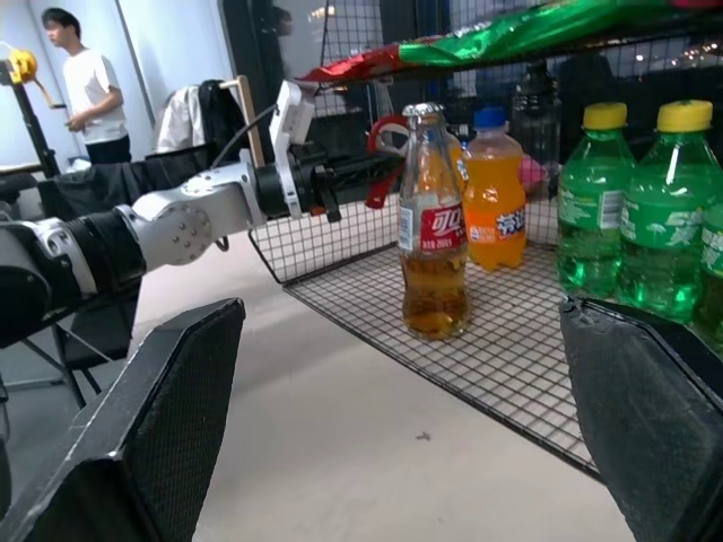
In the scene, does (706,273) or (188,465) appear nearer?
(188,465)

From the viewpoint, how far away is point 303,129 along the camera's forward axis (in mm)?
399

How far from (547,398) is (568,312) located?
0.688ft

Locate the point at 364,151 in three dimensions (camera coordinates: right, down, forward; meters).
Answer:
(0.008, -0.111, 0.417)

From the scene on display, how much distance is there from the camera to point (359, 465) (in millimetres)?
250

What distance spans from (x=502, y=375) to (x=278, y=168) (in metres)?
0.256

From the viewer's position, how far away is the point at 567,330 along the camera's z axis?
95 mm

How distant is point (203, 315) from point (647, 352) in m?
0.077

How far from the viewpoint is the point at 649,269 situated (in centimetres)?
31.3

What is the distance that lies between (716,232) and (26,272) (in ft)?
1.426

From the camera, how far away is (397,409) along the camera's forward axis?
0.949ft

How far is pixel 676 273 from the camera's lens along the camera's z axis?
11.84 inches

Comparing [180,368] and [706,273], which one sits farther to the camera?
[706,273]

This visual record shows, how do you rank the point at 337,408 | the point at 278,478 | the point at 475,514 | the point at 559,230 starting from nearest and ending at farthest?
the point at 475,514 < the point at 278,478 < the point at 337,408 < the point at 559,230

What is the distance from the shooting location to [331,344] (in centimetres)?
37.3

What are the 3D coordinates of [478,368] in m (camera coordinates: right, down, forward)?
(0.088, 0.071, 0.316)

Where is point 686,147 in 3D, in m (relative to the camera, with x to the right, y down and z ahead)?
(0.215, -0.080, 0.285)

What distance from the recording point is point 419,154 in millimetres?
323

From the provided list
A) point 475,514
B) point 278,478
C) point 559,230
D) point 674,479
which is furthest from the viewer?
point 559,230

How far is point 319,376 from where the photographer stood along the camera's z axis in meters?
0.335

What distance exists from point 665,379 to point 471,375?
25.4 centimetres

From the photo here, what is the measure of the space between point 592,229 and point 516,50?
6.46 inches

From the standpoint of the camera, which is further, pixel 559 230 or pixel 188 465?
pixel 559 230
